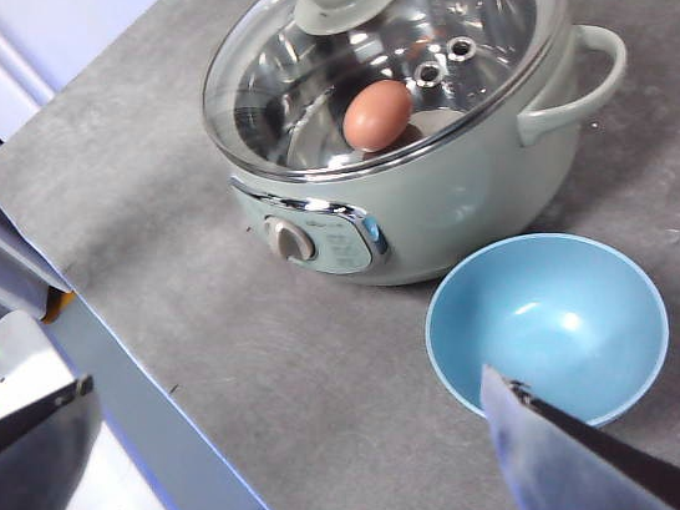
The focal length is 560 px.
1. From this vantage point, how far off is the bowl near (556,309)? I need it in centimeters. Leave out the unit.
34.8
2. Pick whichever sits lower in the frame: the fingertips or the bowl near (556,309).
the fingertips
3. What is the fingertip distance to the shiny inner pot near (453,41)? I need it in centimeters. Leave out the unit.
37.3
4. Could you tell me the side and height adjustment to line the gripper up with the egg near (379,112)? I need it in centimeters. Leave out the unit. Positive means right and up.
[6.0, 4.0]
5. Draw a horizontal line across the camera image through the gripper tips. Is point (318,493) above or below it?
below
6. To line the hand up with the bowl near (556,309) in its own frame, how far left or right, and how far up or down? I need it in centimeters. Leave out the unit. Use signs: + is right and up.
[16.1, -6.9]
